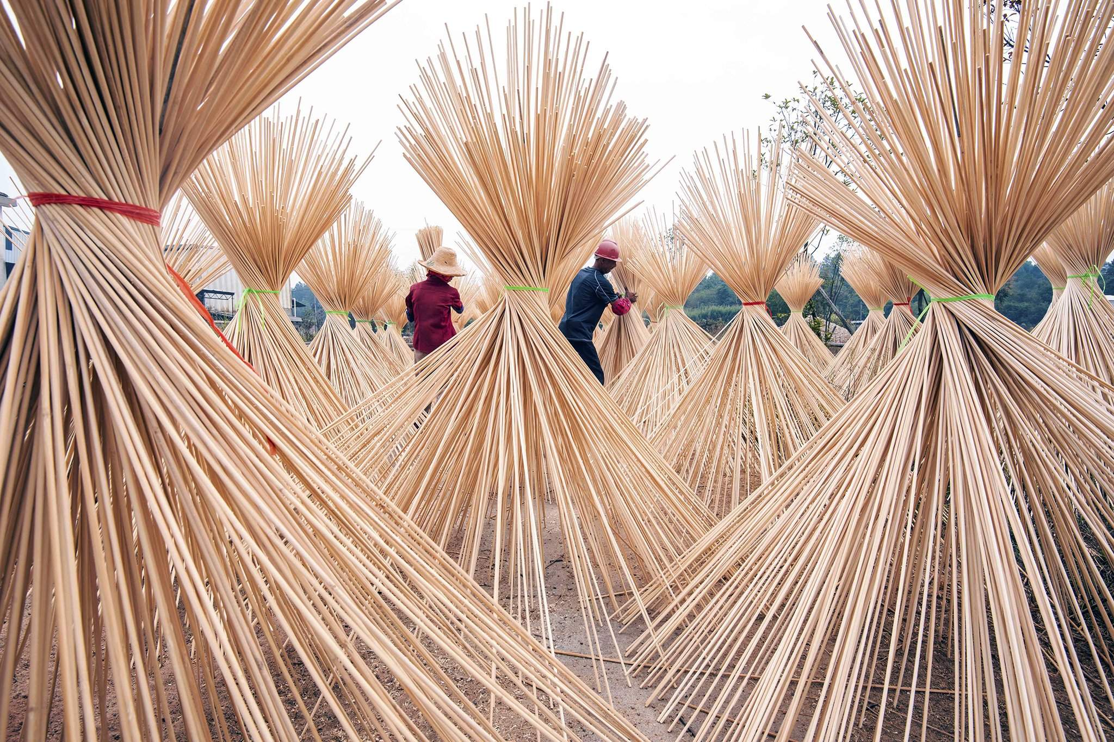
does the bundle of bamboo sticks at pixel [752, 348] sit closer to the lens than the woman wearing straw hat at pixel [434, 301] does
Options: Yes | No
Yes
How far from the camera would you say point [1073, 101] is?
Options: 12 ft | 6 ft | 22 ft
6 ft
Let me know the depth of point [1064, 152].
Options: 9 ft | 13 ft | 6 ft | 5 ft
6 ft
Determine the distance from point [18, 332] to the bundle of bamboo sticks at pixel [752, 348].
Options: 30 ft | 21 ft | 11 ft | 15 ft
11 ft
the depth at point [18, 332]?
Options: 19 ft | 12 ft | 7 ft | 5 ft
5 ft
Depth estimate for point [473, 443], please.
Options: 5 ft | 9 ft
9 ft
